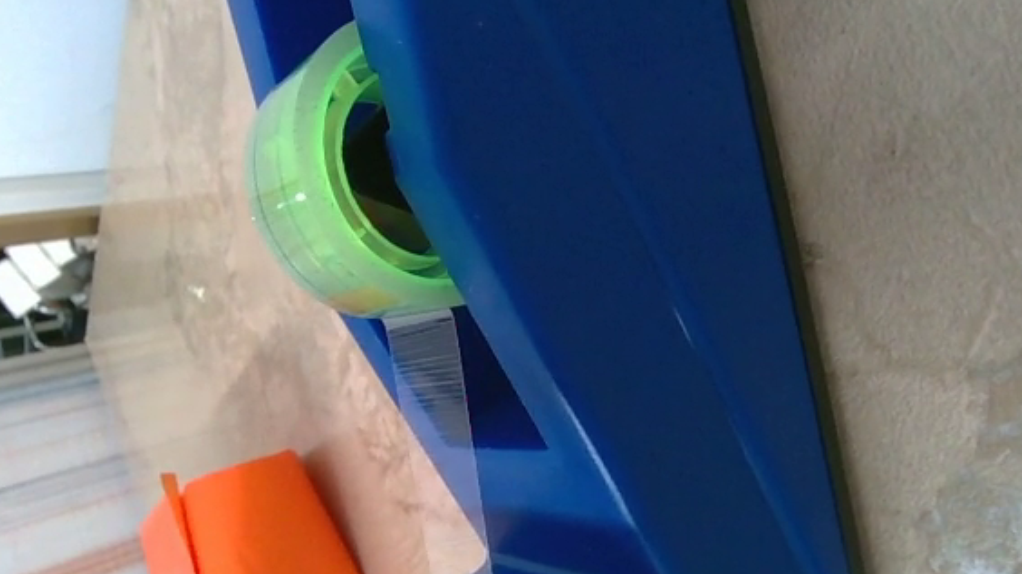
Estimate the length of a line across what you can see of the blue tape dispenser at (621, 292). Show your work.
True size ≈ 7.6 cm
Opposite edges: (371, 361), (792, 246)
Size in pixels = √((792 - 371)² + (361 - 246)²) = 436 px
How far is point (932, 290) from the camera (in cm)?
10.8
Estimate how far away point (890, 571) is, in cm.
12.4
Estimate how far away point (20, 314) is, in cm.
316.6
